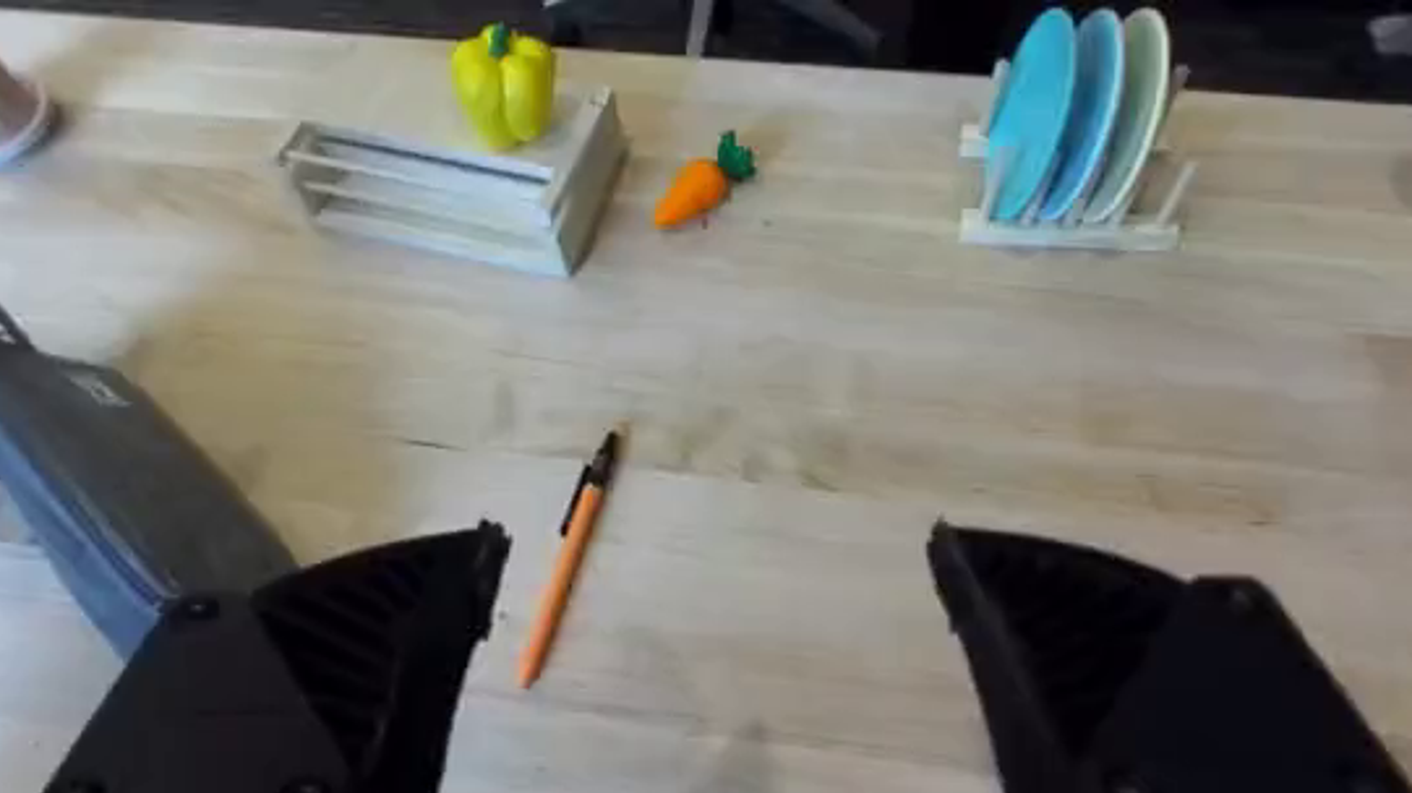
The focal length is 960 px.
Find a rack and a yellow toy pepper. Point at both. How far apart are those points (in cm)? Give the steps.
Rack: pixel (1134, 233), depth ≈ 56.8 cm
Yellow toy pepper: pixel (502, 61), depth ≈ 52.6 cm
Offset in the image plane ≈ 37.7 cm
Depth offset = 56.8 - 52.6 = 4.2 cm
Straight-line distance = √(offset in the image plane² + depth offset²) = √(37.7² + 4.2²) = 37.9 cm
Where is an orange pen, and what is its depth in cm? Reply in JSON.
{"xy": [596, 478], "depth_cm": 53.0}
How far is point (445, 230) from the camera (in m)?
0.601
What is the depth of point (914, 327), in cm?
56.6
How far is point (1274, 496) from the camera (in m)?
0.508
